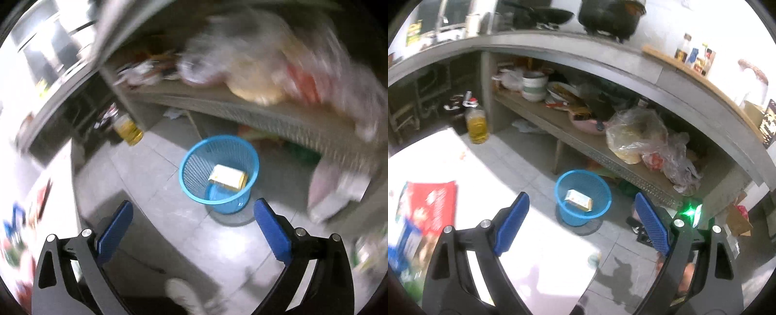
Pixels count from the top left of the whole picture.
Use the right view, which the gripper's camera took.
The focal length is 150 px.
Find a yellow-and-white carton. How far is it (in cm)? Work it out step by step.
Pixel: (579, 200)
Edge pixels: (566, 193), (592, 206)
Size in pixels = √((592 - 566)² + (206 - 193)²) = 29 px
True size ≈ 14.7 cm
Depth = focal length × true size / size in pixels = 150 × 14.7 / 29 = 76.0 cm
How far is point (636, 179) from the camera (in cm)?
58.1
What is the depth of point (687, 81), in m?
0.256
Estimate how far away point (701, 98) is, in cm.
25.5
